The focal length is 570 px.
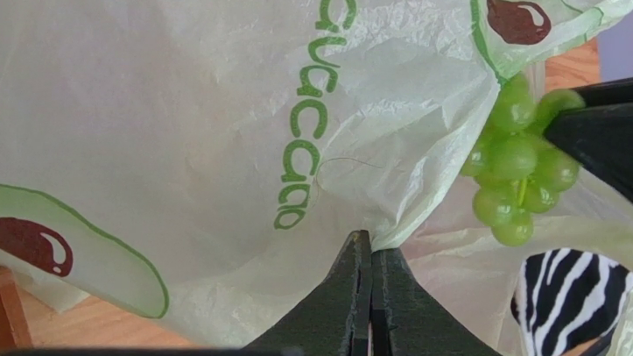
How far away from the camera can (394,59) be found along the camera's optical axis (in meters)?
0.154

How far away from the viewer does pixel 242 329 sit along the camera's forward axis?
0.586 ft

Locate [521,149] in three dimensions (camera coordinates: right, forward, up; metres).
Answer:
(0.076, 0.203, 0.011)

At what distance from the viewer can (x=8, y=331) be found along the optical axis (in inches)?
10.56

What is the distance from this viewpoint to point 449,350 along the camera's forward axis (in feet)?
0.261

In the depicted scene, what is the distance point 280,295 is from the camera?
17.0cm

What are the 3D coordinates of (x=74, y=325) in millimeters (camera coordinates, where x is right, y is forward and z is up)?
(-132, 327, -81)

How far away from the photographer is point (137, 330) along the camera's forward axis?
35.1 centimetres

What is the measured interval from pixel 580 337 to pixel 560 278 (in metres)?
0.091

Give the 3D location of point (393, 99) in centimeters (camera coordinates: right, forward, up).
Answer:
(2.1, 15.4, 2.1)

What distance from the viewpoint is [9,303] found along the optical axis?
0.266 meters

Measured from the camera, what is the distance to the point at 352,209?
0.152 metres

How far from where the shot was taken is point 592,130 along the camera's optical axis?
0.651 feet
